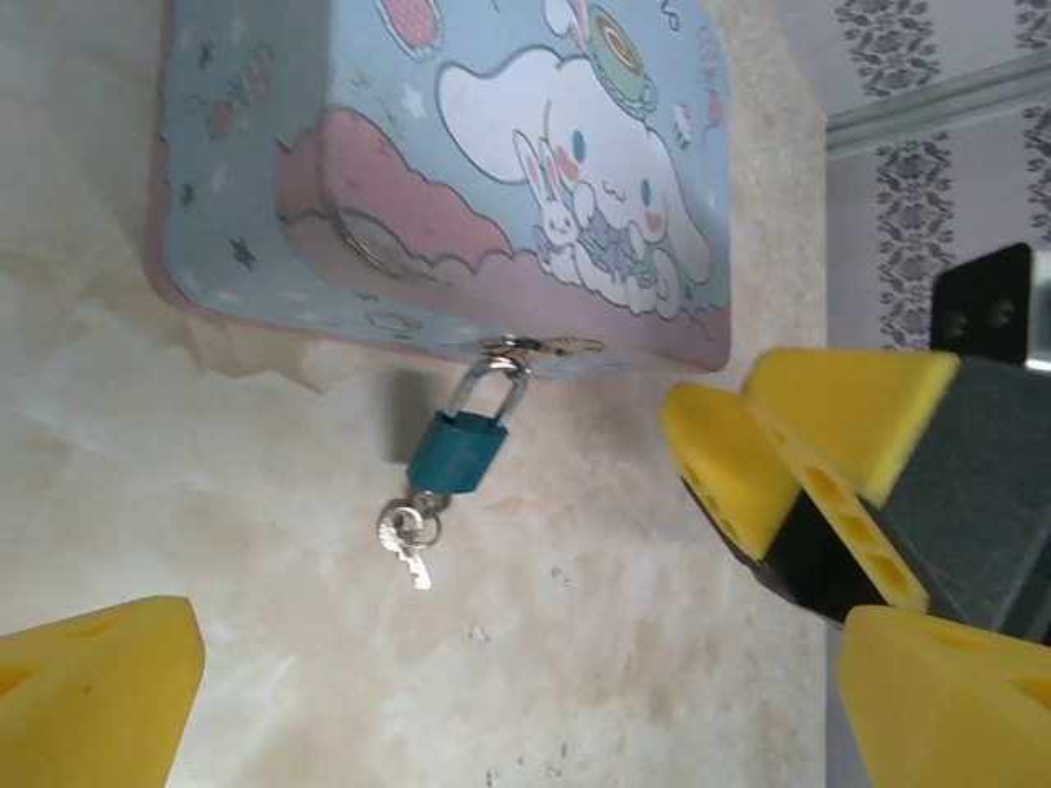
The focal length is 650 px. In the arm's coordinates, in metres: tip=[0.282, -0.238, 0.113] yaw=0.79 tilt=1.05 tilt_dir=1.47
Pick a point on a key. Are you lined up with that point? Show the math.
Key: at (408, 545)
Where the gripper would land if lowered straight down: (183, 571)
Error right in the image ≈ 0.071 m
Error up in the image ≈ 0.001 m
Image right, in the arm's axes = (cos(yaw), sin(yaw)) = (cos(0.79), sin(0.79)) = (0.704, 0.710)
Image up, in the arm's axes = (-sin(yaw), cos(yaw)) = (-0.710, 0.704)
Move = error right × image right + error up × image up = 0.071 × (0.704, 0.710) + 0.001 × (-0.710, 0.704) = (0.049, 0.051) m
Target = tip + move = (0.282, -0.238) + (0.049, 0.051) = (0.331, -0.187) m
Distance to move = √(0.049² + 0.051²) = 0.071 m
Lined up (within 0.02 m)? 0.071 ≥ 0.02, so no
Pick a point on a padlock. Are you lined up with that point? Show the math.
Padlock: at (460, 445)
Where the gripper would land if lowered straight down: (183, 571)
Error right in the image ≈ 0.065 m
Error up in the image ≈ 0.032 m
Image right, in the arm's axes = (cos(yaw), sin(yaw)) = (cos(0.79), sin(0.79)) = (0.704, 0.710)
Image up, in the arm's axes = (-sin(yaw), cos(yaw)) = (-0.710, 0.704)
Move = error right × image right + error up × image up = 0.065 × (0.704, 0.710) + 0.032 × (-0.710, 0.704) = (0.023, 0.069) m
Target = tip + move = (0.282, -0.238) + (0.023, 0.069) = (0.305, -0.169) m
Distance to move = √(0.023² + 0.069²) = 0.073 m
Lined up (within 0.02 m)? 0.073 ≥ 0.02, so no
